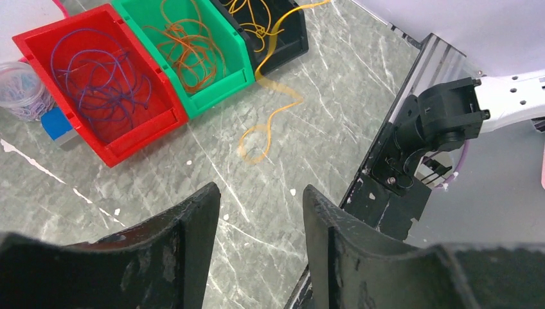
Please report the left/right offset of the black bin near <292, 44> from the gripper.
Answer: Right by 3.6 centimeters
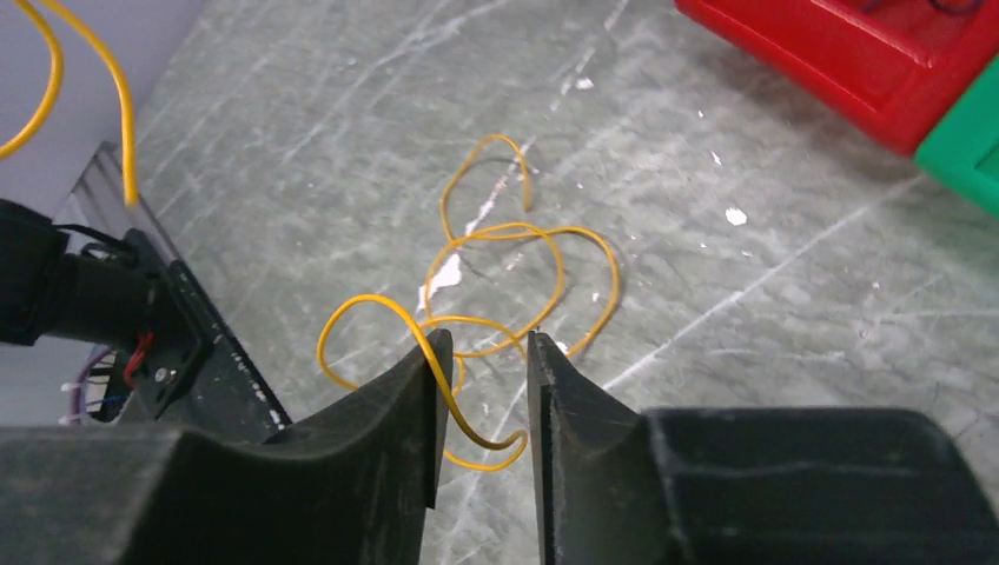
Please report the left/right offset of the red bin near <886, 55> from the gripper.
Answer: Right by 12.6 centimeters
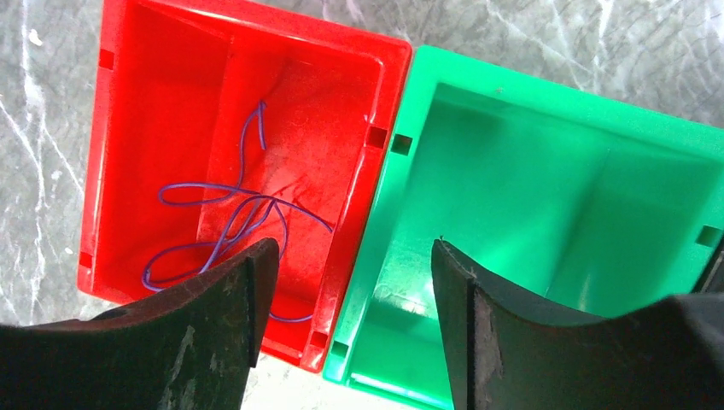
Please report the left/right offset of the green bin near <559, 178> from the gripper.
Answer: Right by 11.1 centimeters
